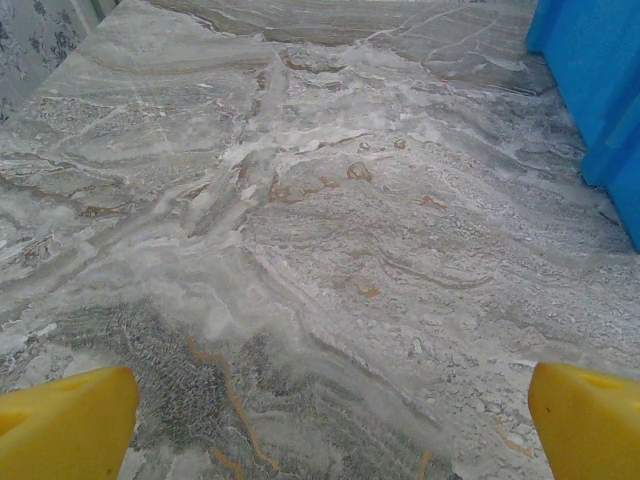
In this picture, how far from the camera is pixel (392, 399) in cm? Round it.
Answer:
14
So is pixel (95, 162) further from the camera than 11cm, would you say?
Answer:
Yes.
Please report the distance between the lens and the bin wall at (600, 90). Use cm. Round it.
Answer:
20
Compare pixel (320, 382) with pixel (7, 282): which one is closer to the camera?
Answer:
pixel (320, 382)
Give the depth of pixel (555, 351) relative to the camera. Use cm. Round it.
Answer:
15
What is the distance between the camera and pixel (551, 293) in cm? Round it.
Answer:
17
